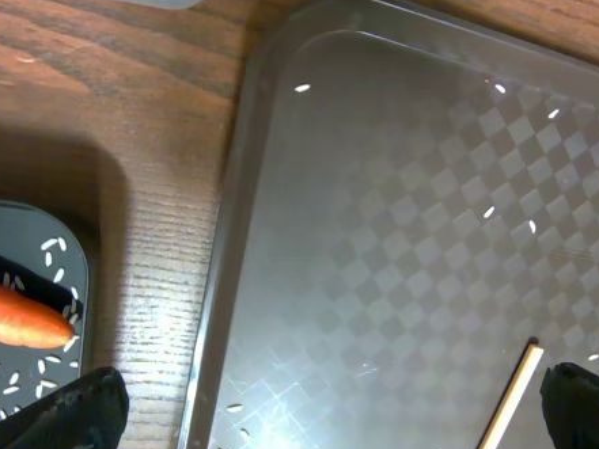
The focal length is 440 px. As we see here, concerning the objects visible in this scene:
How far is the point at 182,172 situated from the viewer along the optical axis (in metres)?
0.20

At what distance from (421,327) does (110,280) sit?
0.15 meters

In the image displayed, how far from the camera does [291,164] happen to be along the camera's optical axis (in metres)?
0.21

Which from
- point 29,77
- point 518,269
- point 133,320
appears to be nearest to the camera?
point 29,77

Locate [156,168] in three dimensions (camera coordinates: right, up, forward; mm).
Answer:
(-63, 25, 202)

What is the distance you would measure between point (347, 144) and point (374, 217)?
3.8cm

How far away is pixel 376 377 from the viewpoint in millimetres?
230

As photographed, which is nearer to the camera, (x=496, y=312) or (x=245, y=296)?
(x=245, y=296)

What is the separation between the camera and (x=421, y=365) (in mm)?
233

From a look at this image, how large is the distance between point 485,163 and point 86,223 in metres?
0.19

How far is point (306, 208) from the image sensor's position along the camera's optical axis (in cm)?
21.1

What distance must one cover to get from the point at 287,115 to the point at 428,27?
77 mm

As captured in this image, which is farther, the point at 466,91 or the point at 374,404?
the point at 374,404

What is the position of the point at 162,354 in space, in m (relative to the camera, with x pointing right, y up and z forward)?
(-0.065, -0.062, 0.215)

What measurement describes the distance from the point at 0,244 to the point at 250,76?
12.8 centimetres

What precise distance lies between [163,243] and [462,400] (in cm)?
18.1

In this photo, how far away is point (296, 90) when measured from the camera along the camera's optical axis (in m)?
0.20

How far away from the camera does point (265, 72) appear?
197 millimetres

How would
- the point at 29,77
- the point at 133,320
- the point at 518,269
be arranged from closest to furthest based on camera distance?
the point at 29,77 < the point at 133,320 < the point at 518,269

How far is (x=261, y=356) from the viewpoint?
21.9 centimetres

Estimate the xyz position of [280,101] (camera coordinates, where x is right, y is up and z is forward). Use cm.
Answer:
(-0.8, 5.6, 20.2)

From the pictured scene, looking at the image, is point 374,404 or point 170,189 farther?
point 374,404

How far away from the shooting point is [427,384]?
0.23 m
